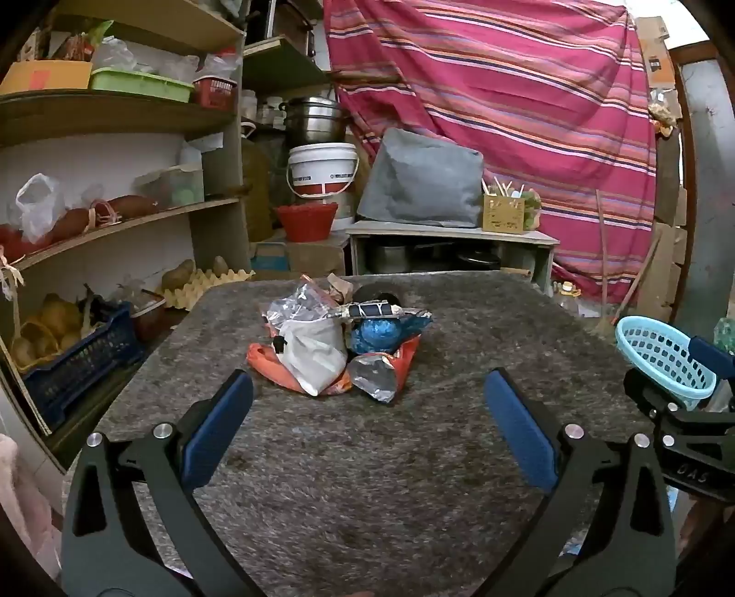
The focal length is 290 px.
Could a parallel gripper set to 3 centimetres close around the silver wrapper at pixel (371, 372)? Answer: No.
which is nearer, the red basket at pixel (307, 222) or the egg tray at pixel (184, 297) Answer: The egg tray.
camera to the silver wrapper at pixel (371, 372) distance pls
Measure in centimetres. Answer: 27.4 centimetres.
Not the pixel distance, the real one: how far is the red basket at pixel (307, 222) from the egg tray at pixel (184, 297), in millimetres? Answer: 476 millimetres.
